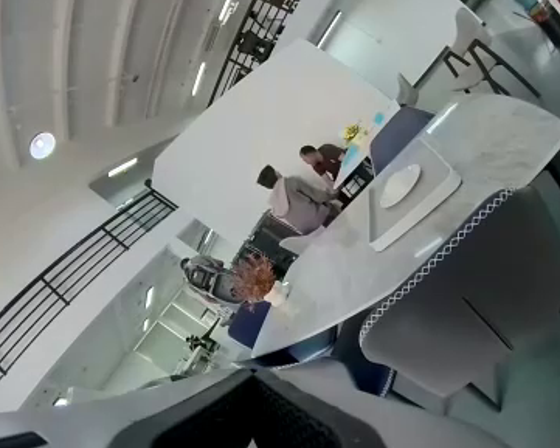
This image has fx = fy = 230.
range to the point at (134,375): 14.1 feet
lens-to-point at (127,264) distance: 12.7 feet
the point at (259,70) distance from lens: 10.5 feet
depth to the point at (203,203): 15.5 feet
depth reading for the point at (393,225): 1.7 feet
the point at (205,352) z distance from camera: 13.4 feet
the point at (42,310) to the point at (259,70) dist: 17.0 feet
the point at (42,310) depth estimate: 8.6 feet
